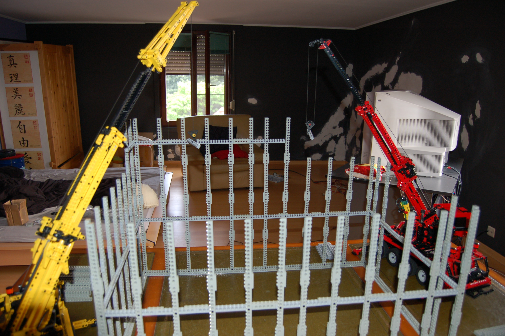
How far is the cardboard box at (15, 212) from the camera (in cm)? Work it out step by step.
Edges: (15, 199), (15, 225)
Real span ≈ 17.9 cm
Apparent span = 225 − 199 = 26 px
Focal length ≈ 380 px
Distance from the camera = focal length × real span ÷ apparent span = 380 × 17.9 ÷ 26 = 261.6 cm
